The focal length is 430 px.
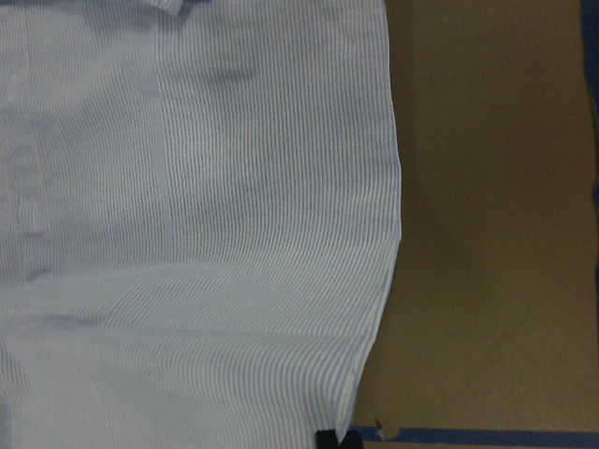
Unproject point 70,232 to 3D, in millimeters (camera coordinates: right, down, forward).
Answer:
(-168, 7, 315)

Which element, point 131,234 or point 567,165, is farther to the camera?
point 131,234

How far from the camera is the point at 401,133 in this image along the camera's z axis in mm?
251

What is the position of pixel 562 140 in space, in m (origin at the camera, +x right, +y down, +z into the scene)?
(0.140, -0.044, 0.231)

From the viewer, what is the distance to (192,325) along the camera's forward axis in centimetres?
25.8

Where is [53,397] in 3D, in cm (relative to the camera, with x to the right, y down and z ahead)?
(-15.9, 11.3, 27.9)

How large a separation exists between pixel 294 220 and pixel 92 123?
158 mm

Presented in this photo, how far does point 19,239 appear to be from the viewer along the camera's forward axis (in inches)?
12.94

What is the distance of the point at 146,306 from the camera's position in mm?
284

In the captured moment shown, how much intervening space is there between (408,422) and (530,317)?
3.85 inches

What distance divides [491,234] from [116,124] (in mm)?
249

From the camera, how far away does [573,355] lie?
0.793 ft

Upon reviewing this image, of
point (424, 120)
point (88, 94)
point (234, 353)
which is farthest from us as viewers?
point (88, 94)

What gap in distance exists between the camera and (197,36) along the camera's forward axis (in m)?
0.271

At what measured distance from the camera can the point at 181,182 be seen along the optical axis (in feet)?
0.942

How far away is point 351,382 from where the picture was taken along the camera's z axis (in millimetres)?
183

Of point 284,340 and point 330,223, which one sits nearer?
point 284,340

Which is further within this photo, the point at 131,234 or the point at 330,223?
the point at 131,234

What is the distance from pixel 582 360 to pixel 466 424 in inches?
2.97

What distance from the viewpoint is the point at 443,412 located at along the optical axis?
0.865 feet

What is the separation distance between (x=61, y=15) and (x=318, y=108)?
0.639 ft

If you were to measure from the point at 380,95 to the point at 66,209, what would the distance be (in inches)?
9.20

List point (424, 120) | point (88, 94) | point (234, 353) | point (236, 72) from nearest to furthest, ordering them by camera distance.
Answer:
1. point (234, 353)
2. point (424, 120)
3. point (236, 72)
4. point (88, 94)
